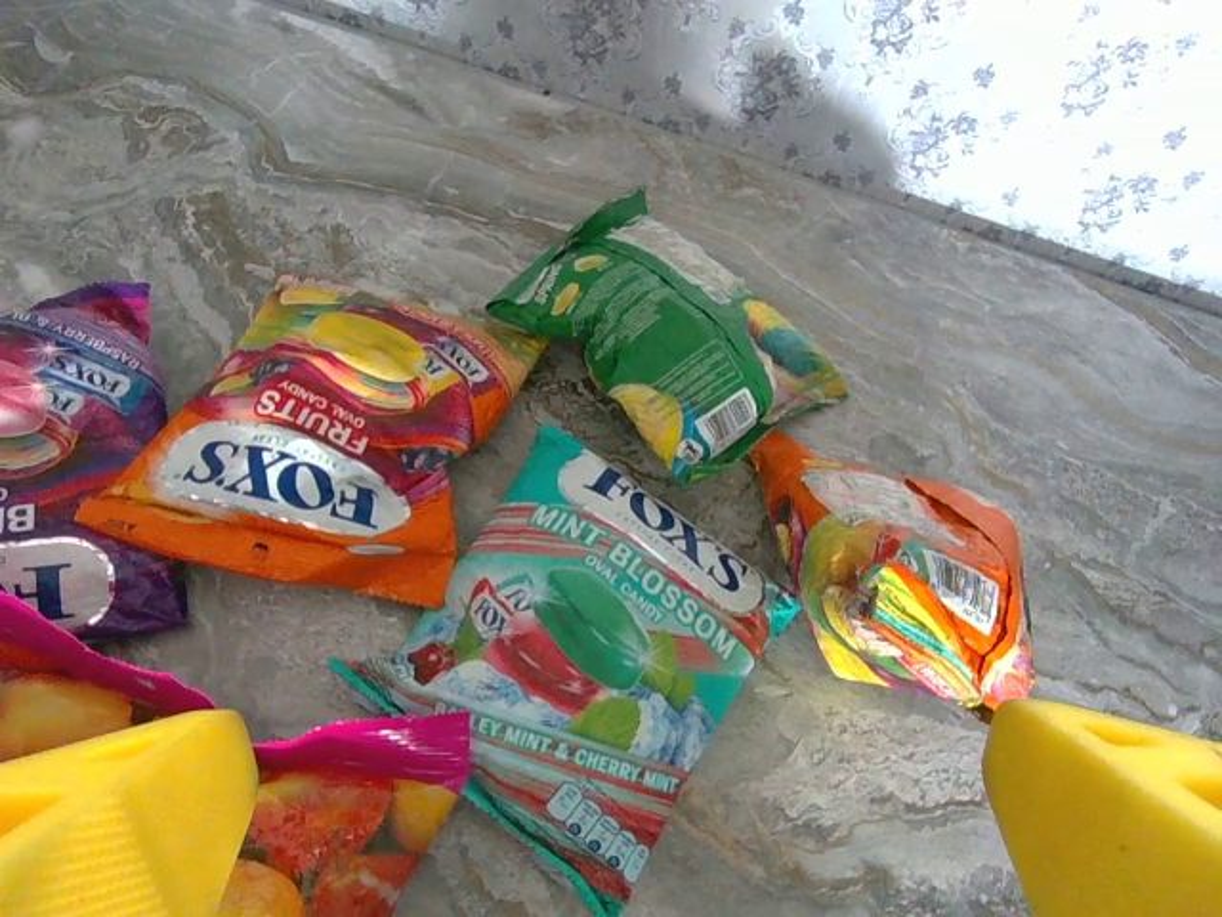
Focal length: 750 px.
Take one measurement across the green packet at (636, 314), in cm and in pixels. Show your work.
Actual size ≈ 13.5 cm
Edge pixels: (558, 245), (767, 430)
Size in the image = √((767 - 558)² + (430 - 245)²) = 279 px
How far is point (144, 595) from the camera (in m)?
0.272
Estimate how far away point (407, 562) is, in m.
0.291
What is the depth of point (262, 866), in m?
0.204
